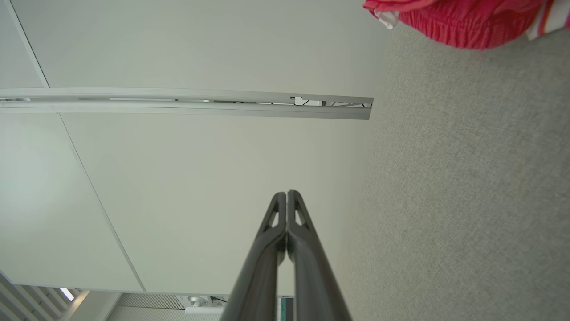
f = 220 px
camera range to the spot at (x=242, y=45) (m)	0.601
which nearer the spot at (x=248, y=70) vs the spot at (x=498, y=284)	spot at (x=498, y=284)
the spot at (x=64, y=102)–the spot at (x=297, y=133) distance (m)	0.732
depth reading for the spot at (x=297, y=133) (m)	0.719
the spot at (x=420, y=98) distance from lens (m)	0.230
